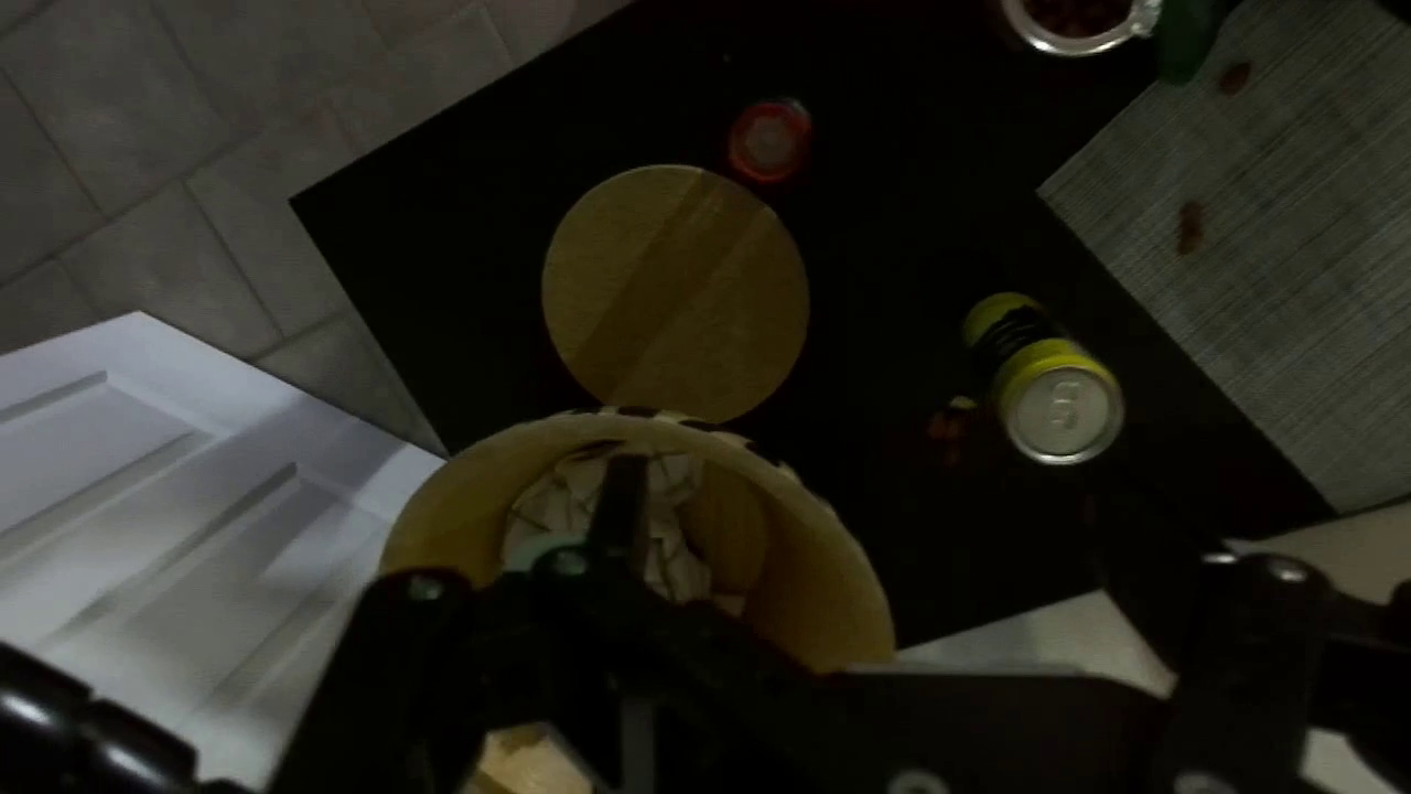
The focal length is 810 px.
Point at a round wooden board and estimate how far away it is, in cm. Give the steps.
Location: (676, 291)
Endpoints: (543, 266), (809, 314)
Apparent span = √((809 − 543)² + (314 − 266)²) = 270 px
Actual span ≈ 18.4 cm
Depth = focal length × actual span ÷ apparent span = 810 × 18.4 ÷ 270 = 55.2 cm
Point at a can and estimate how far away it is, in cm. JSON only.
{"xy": [1059, 407], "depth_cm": 40.6}
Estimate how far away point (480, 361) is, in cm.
58.5
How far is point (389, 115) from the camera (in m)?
1.270
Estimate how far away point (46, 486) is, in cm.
109.0
